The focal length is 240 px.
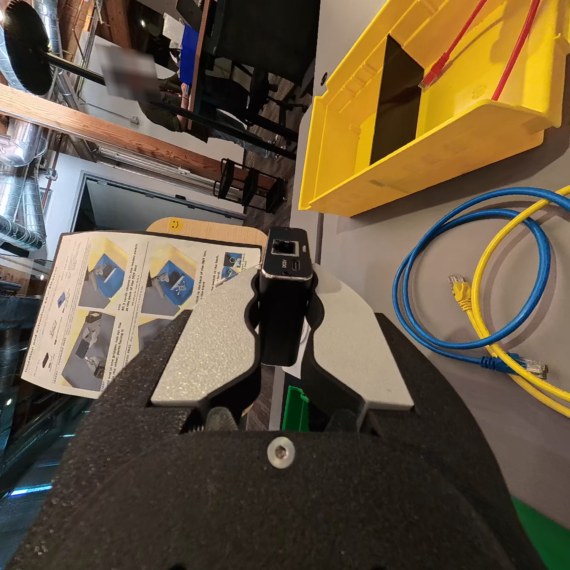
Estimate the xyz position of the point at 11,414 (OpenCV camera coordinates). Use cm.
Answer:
(-366.7, 173.7, 320.6)

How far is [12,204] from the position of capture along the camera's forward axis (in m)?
2.502

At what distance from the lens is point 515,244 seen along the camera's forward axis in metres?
0.221

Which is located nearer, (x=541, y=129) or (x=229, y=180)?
(x=541, y=129)

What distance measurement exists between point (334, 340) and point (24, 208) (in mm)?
4011

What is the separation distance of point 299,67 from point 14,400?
5089mm

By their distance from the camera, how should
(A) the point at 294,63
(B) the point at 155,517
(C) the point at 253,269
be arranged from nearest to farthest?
(B) the point at 155,517 → (C) the point at 253,269 → (A) the point at 294,63

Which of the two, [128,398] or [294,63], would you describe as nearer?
[128,398]

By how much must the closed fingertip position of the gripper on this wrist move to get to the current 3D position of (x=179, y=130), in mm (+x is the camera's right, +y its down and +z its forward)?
(-1134, -1649, 2422)

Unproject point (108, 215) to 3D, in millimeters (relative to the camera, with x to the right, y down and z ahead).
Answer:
(-3009, -1190, 4070)

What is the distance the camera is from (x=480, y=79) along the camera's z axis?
0.886 feet

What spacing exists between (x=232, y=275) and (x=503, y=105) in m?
0.379

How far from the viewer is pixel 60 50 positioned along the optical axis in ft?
9.839

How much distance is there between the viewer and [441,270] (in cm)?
27.9

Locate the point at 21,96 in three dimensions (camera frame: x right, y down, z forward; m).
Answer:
(-2.360, -1.689, 2.145)

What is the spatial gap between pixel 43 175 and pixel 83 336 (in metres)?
4.247

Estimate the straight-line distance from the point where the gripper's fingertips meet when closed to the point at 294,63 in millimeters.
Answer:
1402

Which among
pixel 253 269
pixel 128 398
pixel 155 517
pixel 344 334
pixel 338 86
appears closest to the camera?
pixel 155 517

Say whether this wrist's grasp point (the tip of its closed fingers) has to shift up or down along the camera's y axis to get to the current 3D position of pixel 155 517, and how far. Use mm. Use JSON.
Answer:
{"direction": "down", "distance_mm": 48}

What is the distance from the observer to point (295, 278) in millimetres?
96

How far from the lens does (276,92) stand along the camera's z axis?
356.8cm

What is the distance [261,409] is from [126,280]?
241.0 centimetres

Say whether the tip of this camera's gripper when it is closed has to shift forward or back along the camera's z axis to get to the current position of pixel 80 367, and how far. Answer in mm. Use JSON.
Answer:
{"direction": "forward", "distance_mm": 255}

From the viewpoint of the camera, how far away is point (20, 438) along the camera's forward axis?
3612 millimetres

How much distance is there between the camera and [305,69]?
3.663 ft

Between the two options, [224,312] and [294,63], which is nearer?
[224,312]

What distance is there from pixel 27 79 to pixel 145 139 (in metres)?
1.297
